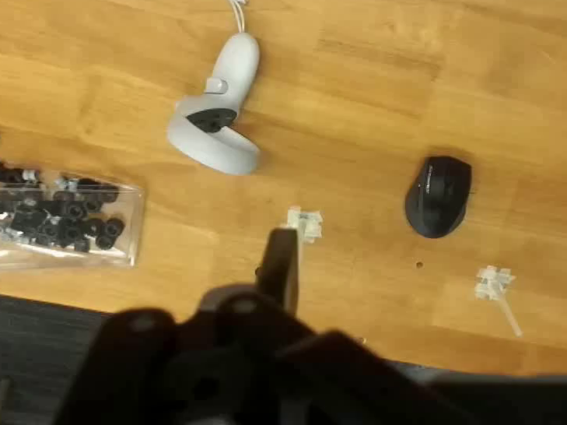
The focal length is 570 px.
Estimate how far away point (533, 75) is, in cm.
60.8
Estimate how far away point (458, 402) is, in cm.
8.7
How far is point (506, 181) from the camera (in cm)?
65.8
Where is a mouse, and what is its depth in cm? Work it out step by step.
Pixel: (442, 183)
Endpoints: (428, 237), (446, 155)
Size in the image = √((446 − 428)² + (237 − 155)²) = 84 px
True size ≈ 9.9 cm
Distance = focal length × true size ÷ size in the image = 570 × 9.9 ÷ 84 = 67.2 cm
